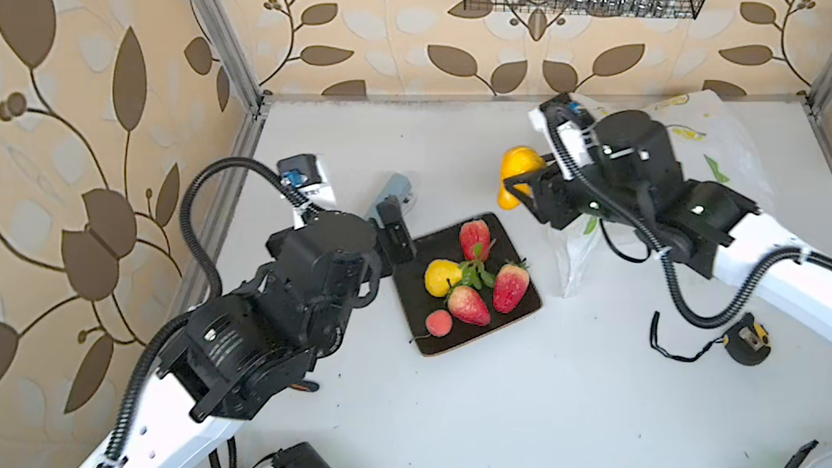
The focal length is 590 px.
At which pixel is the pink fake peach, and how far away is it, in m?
(440, 322), 0.886 m
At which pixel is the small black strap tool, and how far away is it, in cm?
(747, 342), 86.9 cm
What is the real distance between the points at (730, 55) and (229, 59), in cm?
99.3
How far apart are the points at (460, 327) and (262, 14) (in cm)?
68.6
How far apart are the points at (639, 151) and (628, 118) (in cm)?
4.8
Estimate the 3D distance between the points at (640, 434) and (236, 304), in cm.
59.7
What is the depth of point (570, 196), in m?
0.665
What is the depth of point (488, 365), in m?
0.912
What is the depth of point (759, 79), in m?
1.221
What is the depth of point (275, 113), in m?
1.222
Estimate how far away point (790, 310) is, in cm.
50.6
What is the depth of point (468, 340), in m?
0.892
